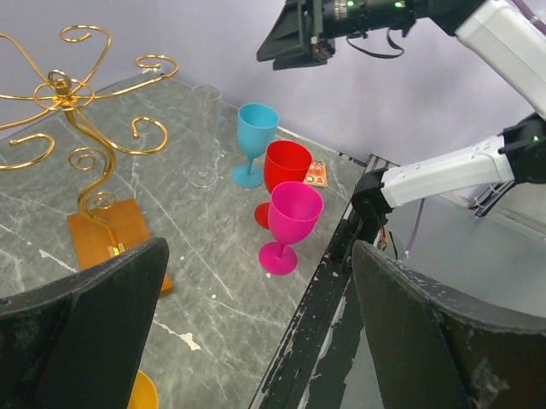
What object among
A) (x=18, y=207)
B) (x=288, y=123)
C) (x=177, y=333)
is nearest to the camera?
(x=177, y=333)

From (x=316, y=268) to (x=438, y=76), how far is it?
1.637 feet

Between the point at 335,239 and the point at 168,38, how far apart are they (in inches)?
30.25

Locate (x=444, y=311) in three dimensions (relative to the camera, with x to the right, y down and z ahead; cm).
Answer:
(4.0, 2.4, 7.6)

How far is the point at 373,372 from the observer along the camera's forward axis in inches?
20.76

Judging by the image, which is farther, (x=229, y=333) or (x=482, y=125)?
(x=482, y=125)

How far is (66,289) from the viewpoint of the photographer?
84 millimetres

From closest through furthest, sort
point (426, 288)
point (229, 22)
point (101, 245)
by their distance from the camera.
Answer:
point (426, 288) < point (101, 245) < point (229, 22)

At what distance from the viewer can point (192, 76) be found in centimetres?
102.4

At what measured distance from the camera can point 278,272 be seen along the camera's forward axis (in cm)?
61.8

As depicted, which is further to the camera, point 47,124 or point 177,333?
point 47,124

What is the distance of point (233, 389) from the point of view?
47.9cm

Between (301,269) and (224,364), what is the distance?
0.721 feet

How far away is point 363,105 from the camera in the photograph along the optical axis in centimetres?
84.0

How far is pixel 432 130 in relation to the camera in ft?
2.635

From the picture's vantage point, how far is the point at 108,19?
81.4 cm

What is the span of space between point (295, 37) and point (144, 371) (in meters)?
0.515

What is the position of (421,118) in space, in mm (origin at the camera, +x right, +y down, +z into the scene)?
(359, -213, 796)

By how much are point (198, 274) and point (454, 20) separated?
0.524 metres

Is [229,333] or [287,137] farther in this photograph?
[287,137]

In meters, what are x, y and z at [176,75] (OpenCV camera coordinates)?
(-0.303, -0.415, 1.050)

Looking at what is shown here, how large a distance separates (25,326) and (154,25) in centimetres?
108.5

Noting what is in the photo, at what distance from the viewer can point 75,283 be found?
0.292ft
